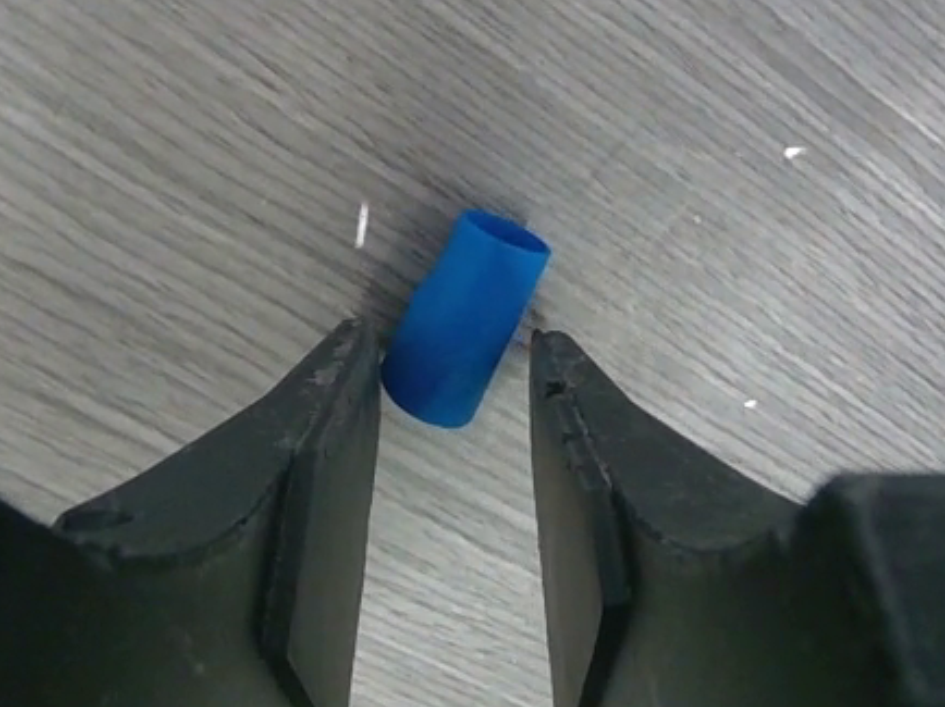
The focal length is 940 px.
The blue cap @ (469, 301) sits 139 millimeters from the camera.
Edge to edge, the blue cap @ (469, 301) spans 16 millimeters.
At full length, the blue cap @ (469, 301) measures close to 33 millimeters.
